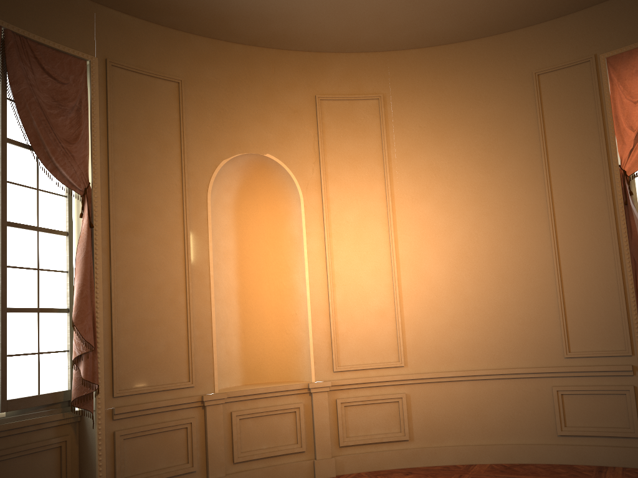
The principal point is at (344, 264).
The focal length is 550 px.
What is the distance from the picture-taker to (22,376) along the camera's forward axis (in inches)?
156

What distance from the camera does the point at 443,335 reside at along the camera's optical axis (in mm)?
5497

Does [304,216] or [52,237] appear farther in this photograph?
[304,216]

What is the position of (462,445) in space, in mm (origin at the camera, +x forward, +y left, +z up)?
(5368, -1147, -1765)

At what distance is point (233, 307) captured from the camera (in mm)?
5549

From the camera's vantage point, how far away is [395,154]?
5725 mm

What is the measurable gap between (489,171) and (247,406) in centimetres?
329

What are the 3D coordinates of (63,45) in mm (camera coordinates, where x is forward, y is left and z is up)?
(4400, 2240, 1749)

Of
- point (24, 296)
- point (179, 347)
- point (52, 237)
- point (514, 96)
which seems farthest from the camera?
point (514, 96)

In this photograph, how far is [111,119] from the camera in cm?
463

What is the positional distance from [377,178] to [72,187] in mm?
2830

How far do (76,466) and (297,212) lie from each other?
295 centimetres

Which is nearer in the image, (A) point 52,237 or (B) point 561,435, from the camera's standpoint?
(A) point 52,237

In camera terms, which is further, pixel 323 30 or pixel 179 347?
pixel 323 30

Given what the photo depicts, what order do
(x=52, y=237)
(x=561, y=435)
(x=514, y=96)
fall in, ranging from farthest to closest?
(x=514, y=96), (x=561, y=435), (x=52, y=237)

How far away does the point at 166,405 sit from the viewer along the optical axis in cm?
461

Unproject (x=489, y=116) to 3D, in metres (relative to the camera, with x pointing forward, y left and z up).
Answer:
(5.61, -1.47, 1.50)

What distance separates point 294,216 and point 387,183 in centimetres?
101

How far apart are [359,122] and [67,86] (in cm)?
272

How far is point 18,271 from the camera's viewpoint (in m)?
4.02

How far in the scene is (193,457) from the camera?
15.5 ft

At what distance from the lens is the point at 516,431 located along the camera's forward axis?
5.28m

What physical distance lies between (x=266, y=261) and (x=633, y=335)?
354 centimetres
